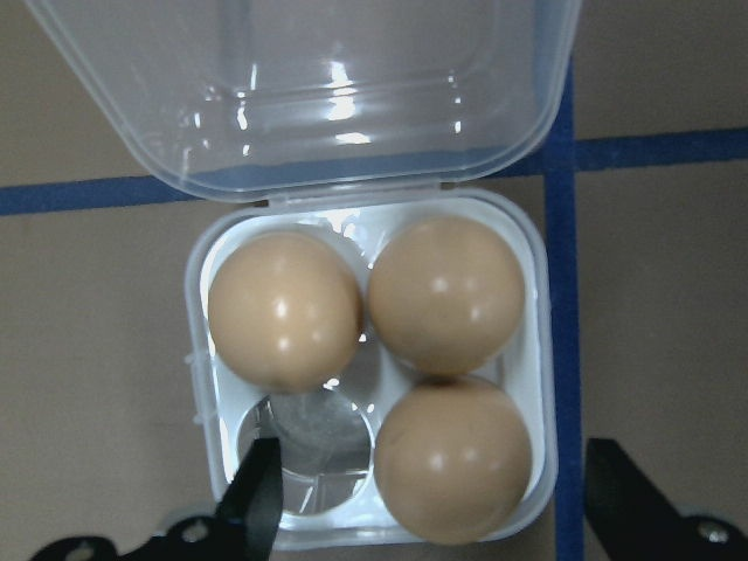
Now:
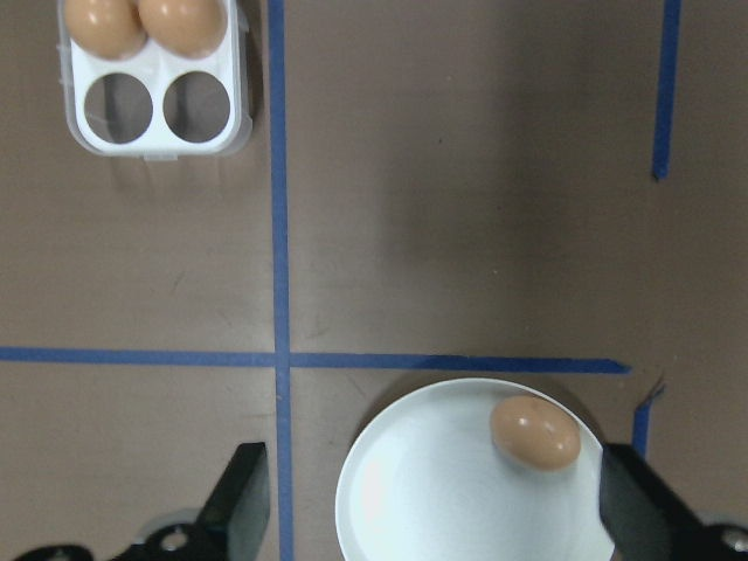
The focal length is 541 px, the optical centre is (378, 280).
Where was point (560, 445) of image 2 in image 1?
out of view
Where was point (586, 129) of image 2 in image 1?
out of view
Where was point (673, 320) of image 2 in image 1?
out of view
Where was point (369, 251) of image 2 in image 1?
hidden
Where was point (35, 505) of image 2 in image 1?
out of view
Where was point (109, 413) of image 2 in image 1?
out of view
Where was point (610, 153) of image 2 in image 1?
out of view
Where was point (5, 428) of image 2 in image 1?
out of view
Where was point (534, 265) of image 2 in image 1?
out of view
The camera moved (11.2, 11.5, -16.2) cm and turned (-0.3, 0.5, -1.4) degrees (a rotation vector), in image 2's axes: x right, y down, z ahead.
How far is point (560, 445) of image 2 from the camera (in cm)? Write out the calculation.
In image 1: out of view, so can't triangulate
Depth by eye ≈ 34.3 cm
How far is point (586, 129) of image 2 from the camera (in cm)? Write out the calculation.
In image 1: out of view, so can't triangulate
Depth by eye ≈ 34.0 cm
